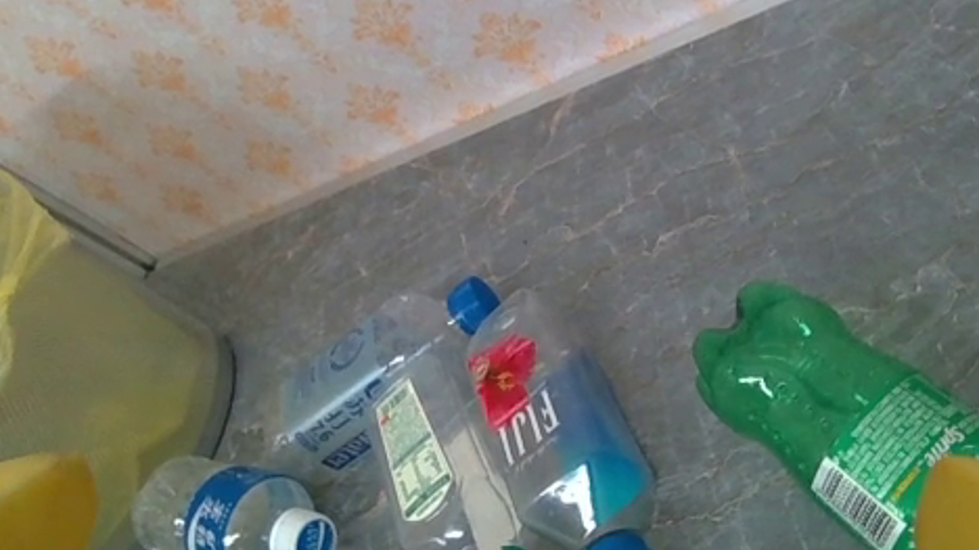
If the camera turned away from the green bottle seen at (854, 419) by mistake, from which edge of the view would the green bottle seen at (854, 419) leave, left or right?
right

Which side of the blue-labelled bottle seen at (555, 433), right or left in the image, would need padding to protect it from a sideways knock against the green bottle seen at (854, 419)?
right

